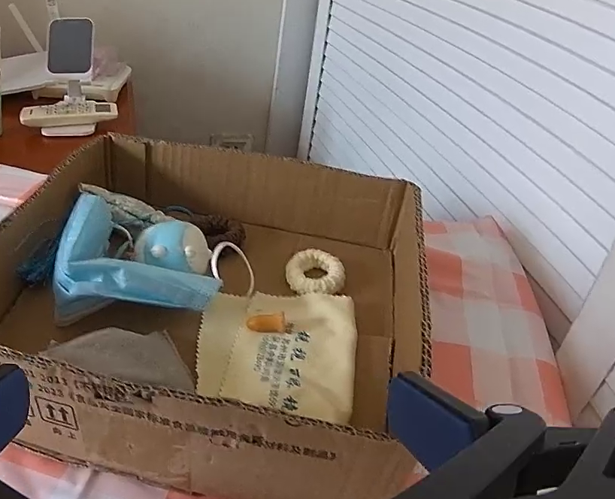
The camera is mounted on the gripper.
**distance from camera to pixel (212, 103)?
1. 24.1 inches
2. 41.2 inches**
2

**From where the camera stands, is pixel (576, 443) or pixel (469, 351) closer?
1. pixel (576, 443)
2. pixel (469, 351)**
1

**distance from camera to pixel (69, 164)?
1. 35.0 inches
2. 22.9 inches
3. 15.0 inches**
3

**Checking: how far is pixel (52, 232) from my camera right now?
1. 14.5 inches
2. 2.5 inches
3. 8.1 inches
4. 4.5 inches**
1

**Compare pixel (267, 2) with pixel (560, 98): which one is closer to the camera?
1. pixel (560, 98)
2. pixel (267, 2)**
1

